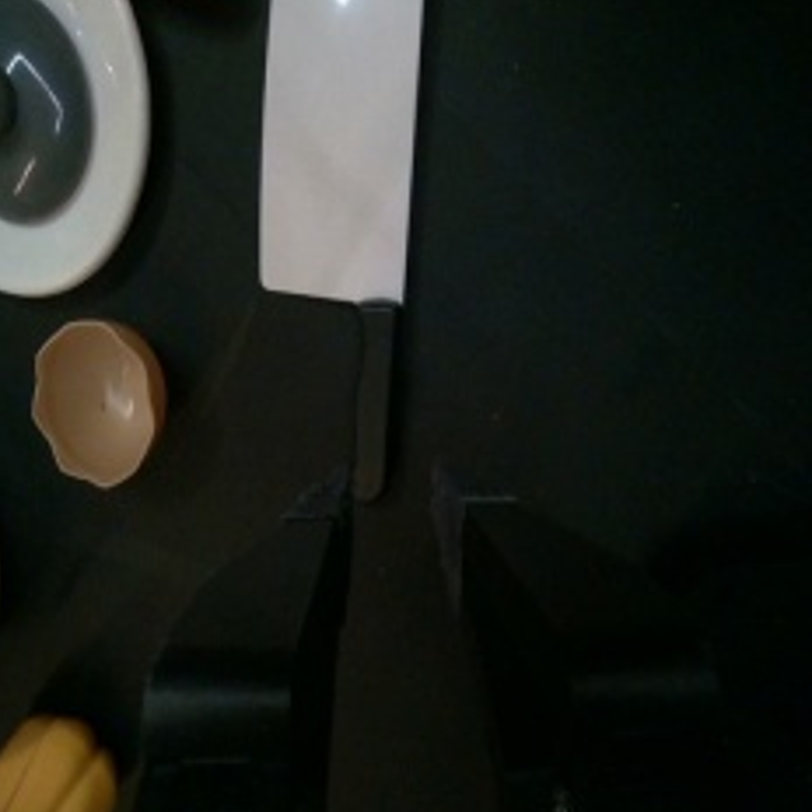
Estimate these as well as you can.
To pick up the small tan bowl located at column 92, row 393, how wide is it across?
Answer: 4.5 cm
What distance separates the thin black handle located at column 365, row 386 from the camera?
Answer: 20.3 cm
Let me know the depth of the small tan bowl located at column 92, row 393.
Answer: 19.9 cm
What depth does the camera see the white lid located at column 22, row 106 at?
Answer: 18.4 cm
